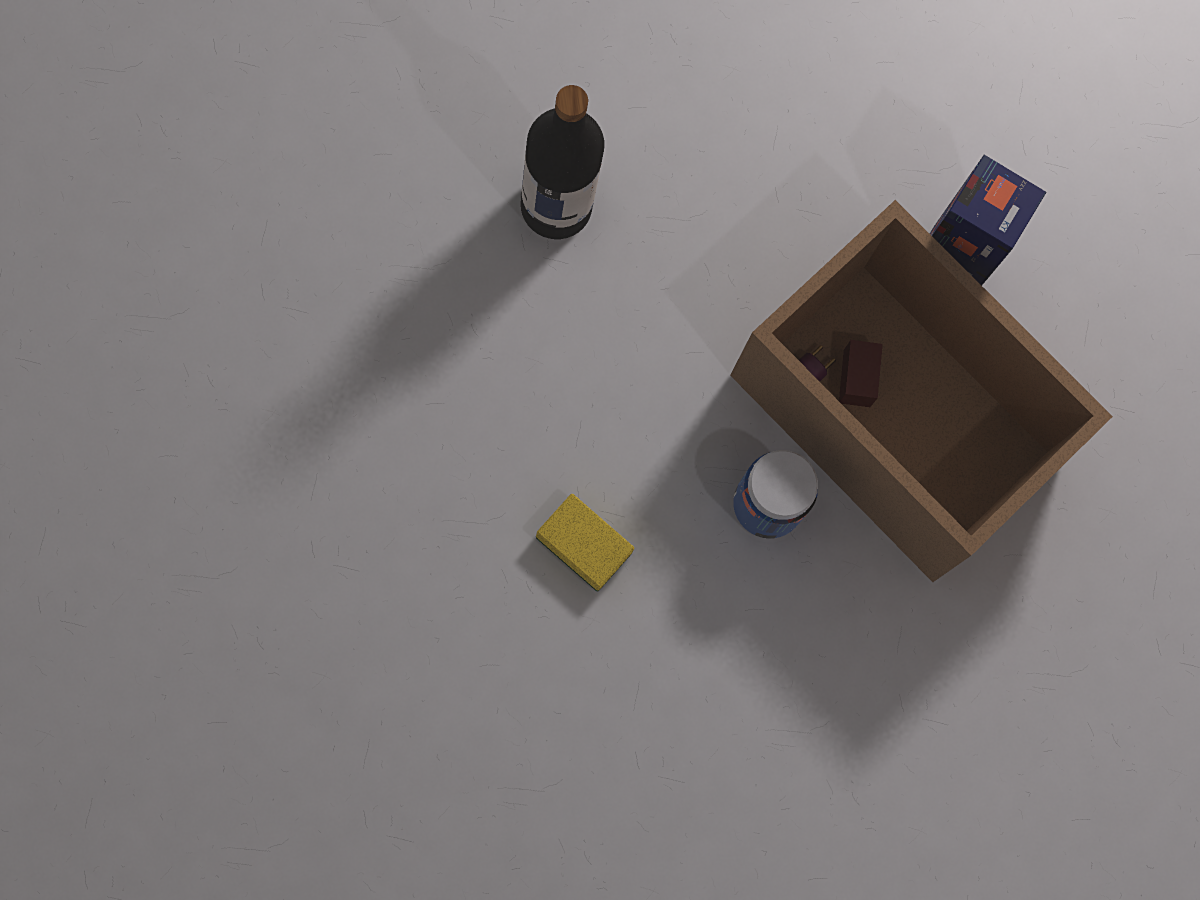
range to the bottle at pixel (x=562, y=167): 2.09 m.
the block at pixel (x=860, y=373) observed depth: 2.24 m.
the box at pixel (x=987, y=217) distance to camera: 2.09 m.
